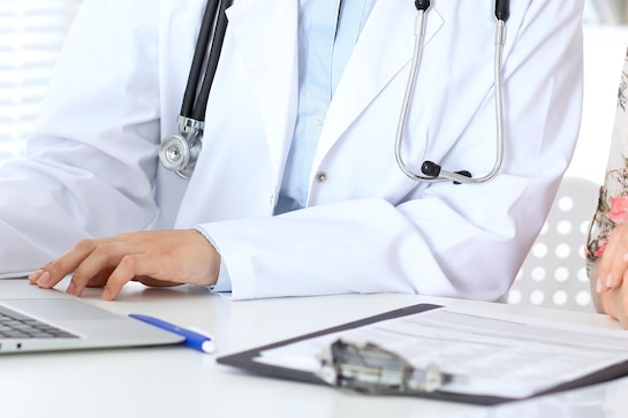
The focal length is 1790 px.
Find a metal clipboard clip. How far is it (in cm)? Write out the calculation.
Position in the image: (376, 371)
Edge pixels: (322, 361), (448, 381)
Span in pixels = √((448 − 322)² + (381 − 361)²) = 128 px
Physical span ≈ 10.2 cm
Depth = focal length × physical span ÷ span in pixels = 1790 × 10.2 ÷ 128 = 142.6 cm
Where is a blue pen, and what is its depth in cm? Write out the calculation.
Position in the image: (186, 333)
Edge pixels: (128, 314), (214, 348)
Span in pixels = √((214 − 128)² + (348 − 314)²) = 92 px
Physical span ≈ 8.0 cm
Depth = focal length × physical span ÷ span in pixels = 1790 × 8.0 ÷ 92 = 155.7 cm
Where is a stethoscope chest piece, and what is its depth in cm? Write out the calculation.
Position in the image: (182, 147)
Edge pixels: (173, 171), (194, 120)
Span in pixels = √((194 − 173)² + (171 − 120)²) = 55 px
Physical span ≈ 6.2 cm
Depth = focal length × physical span ÷ span in pixels = 1790 × 6.2 ÷ 55 = 201.8 cm
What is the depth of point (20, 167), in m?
1.981
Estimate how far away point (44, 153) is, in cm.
200.8
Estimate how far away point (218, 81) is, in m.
2.016
